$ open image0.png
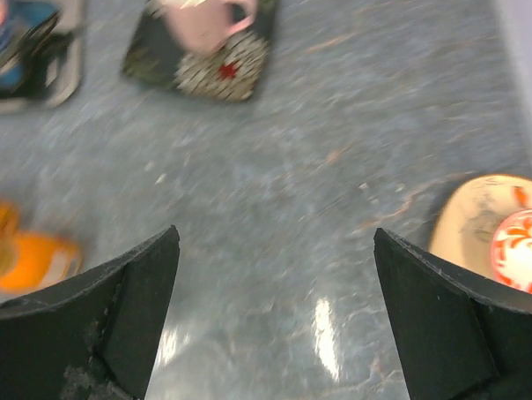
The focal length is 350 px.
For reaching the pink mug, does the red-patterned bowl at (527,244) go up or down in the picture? up
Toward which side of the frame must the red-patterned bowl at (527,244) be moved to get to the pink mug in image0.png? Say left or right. left
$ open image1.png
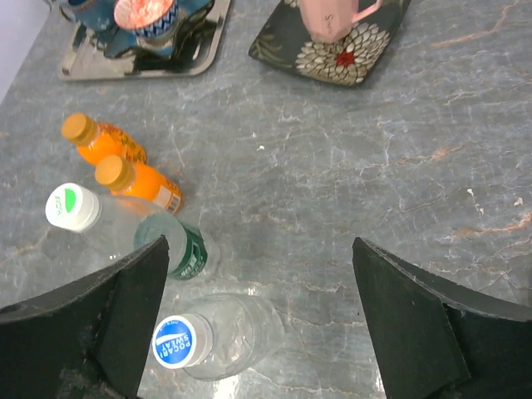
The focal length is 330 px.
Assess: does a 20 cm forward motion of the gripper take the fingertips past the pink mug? no
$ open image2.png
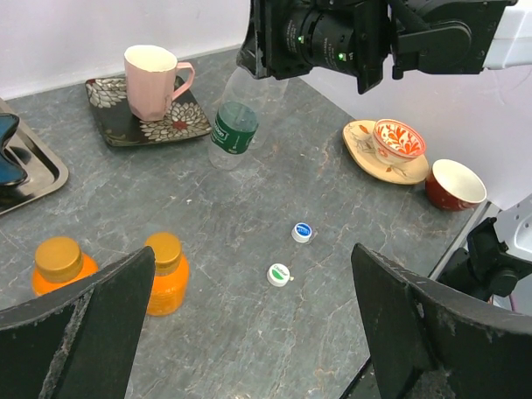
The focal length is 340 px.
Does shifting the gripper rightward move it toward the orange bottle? no
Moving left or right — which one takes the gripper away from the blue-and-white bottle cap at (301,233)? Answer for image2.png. left
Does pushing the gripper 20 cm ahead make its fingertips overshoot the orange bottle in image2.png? yes
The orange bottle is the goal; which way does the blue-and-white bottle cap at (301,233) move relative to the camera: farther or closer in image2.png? closer
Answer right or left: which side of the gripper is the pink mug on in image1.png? right
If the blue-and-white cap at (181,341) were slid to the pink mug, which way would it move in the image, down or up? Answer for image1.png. up
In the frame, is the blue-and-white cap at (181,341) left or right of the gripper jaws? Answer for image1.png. left
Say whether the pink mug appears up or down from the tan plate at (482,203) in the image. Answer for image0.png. up
